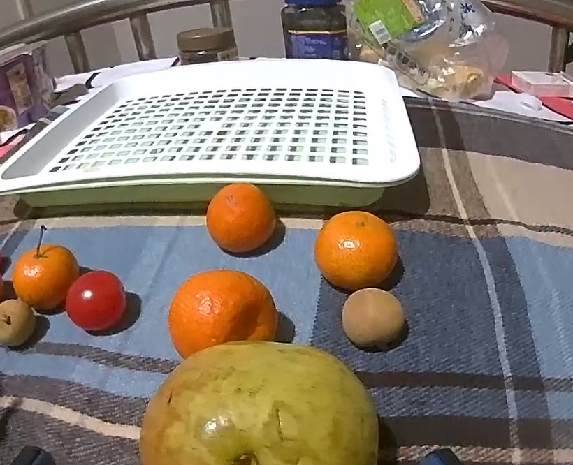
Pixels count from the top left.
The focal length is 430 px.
**Which has more distance from the camera: the spot at pixel (150, 375) or the spot at pixel (447, 284)?**
the spot at pixel (447, 284)

**which one closer to camera, the spot at pixel (26, 350) or the spot at pixel (372, 100)?**
the spot at pixel (26, 350)

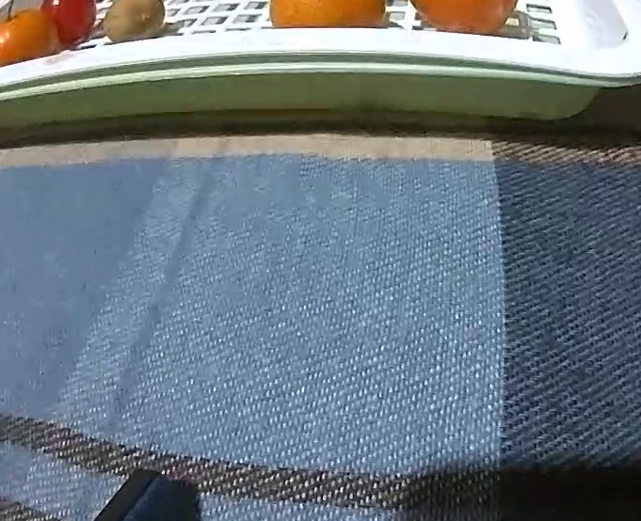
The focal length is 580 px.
**Which has more distance from the camera: the spot at pixel (522, 80) or the spot at pixel (62, 204)?**
the spot at pixel (62, 204)

**which one closer to camera, the spot at pixel (73, 354) or the spot at pixel (619, 340)?**
the spot at pixel (619, 340)

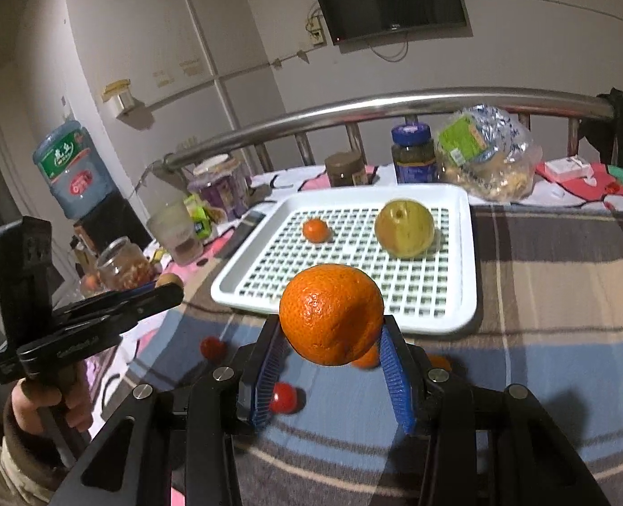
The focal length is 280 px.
**Which has more distance from the camera: the spot at pixel (496, 252) or the spot at pixel (523, 75)?**
the spot at pixel (523, 75)

**which one closer to camera, the spot at pixel (335, 170) or the spot at pixel (502, 177)?**
the spot at pixel (502, 177)

